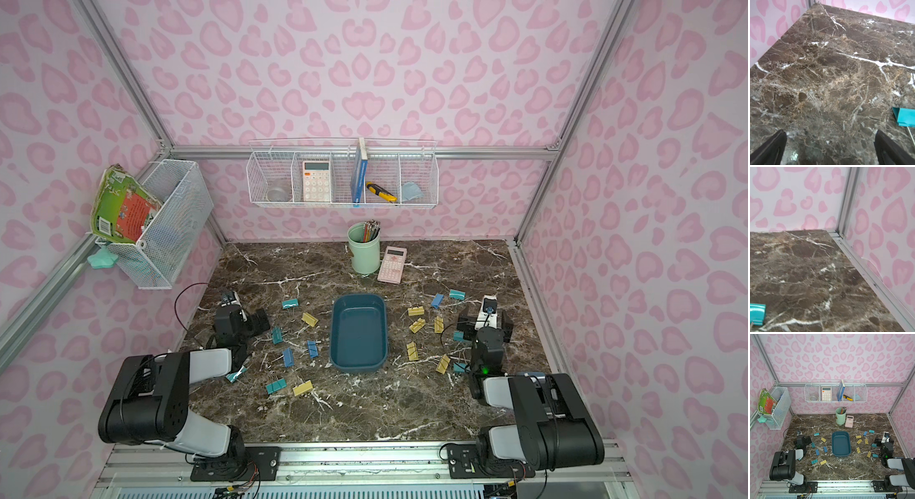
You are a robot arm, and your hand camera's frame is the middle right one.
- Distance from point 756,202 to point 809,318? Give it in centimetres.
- 34.1 centimetres
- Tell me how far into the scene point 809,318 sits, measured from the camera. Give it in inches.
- 9.6 inches
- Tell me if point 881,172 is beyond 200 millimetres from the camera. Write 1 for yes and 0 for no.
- 1
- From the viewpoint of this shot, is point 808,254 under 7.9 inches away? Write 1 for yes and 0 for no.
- 0
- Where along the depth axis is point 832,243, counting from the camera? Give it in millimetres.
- 455 millimetres
